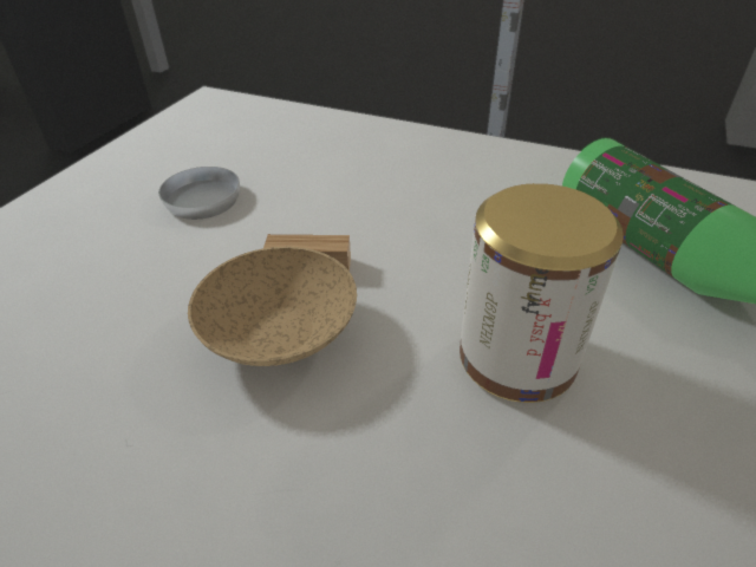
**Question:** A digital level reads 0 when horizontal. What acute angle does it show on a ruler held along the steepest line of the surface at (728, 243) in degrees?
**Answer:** 47°.

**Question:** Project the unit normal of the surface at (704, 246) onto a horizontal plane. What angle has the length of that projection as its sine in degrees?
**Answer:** 58°.

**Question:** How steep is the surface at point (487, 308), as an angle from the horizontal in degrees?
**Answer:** 90°.

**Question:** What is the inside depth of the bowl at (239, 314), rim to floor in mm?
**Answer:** 30 mm.

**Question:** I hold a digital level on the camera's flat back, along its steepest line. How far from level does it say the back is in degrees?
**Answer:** 49°.

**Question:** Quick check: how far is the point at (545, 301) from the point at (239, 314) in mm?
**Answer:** 207 mm.

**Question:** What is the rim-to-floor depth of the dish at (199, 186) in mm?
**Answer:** 12 mm.

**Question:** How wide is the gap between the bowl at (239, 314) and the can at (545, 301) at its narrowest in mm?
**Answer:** 67 mm.

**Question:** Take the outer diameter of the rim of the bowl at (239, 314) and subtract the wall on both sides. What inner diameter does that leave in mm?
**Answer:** 103 mm.

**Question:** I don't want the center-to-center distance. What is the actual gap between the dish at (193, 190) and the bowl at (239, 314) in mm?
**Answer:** 104 mm.

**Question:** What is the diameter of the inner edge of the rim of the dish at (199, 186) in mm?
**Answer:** 68 mm.

